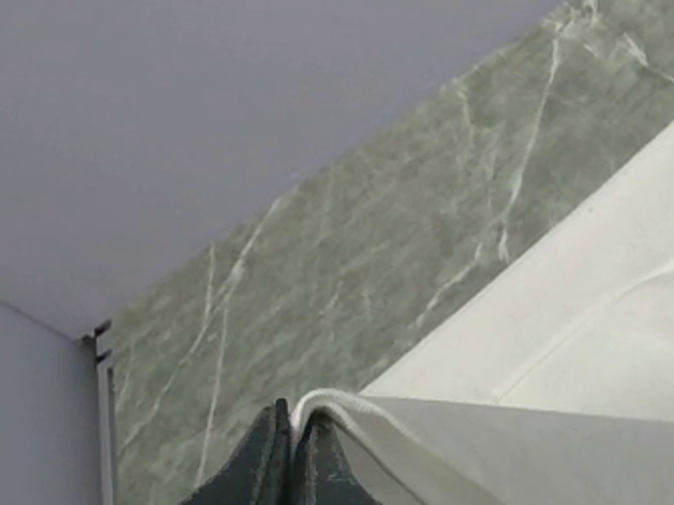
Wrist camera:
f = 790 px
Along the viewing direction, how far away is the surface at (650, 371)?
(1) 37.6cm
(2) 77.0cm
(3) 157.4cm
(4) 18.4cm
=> (1)
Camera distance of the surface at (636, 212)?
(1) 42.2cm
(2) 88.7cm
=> (1)
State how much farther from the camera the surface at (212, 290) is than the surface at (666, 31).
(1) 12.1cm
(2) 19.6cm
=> (1)
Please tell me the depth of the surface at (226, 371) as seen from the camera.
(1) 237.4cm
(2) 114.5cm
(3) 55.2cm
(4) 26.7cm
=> (3)
